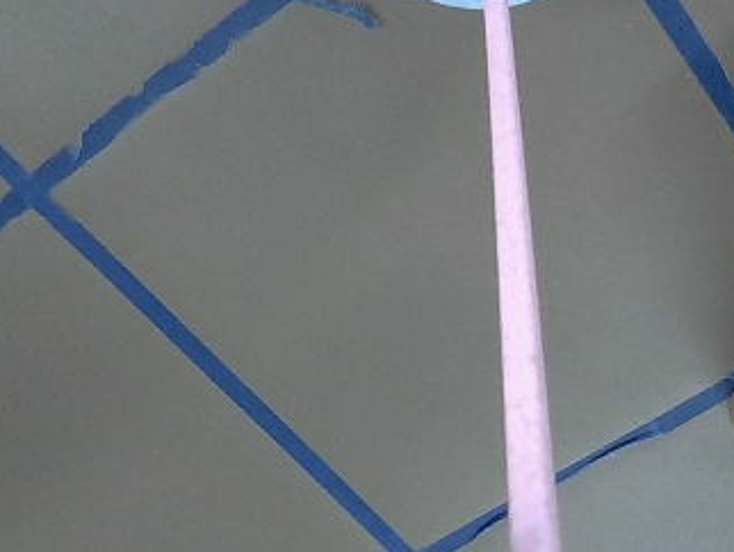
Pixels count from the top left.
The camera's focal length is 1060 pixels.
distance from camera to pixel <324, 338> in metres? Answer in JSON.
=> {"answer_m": 0.451}
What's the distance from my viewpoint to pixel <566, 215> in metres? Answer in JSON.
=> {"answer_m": 0.414}
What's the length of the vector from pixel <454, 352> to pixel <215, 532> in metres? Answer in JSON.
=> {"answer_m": 0.151}
